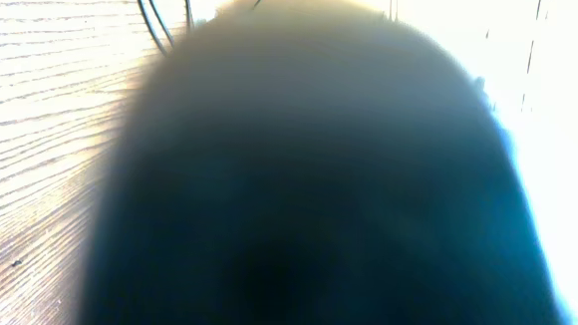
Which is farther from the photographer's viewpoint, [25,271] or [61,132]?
[61,132]

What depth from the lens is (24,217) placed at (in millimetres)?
198

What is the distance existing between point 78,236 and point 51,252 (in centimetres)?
2.6

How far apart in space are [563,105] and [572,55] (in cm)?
14.3

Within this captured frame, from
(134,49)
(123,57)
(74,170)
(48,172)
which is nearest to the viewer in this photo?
(48,172)

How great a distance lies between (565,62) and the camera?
90.6 centimetres

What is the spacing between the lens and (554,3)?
2.802 ft

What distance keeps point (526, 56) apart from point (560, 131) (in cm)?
26.2

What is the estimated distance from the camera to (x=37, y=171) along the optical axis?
20.9 cm

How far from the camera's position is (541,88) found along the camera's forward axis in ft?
3.113

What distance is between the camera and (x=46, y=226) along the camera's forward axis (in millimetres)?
213

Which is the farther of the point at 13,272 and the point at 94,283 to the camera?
the point at 94,283

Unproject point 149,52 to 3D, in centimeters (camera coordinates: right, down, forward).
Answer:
(-16.4, -13.0, 37.8)

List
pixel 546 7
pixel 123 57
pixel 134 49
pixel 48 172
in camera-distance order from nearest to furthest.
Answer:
pixel 48 172, pixel 123 57, pixel 134 49, pixel 546 7

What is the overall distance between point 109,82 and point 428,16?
0.883m

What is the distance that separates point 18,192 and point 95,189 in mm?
70

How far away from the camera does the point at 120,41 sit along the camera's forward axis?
315 mm

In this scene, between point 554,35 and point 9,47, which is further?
point 554,35

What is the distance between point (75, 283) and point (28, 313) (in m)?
0.041

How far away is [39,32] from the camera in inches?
8.54

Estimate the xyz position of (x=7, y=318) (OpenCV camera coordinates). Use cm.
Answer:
(-16.1, 8.9, 18.4)

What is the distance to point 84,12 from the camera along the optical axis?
263 millimetres

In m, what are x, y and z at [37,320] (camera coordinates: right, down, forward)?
(-0.159, 0.100, 0.202)
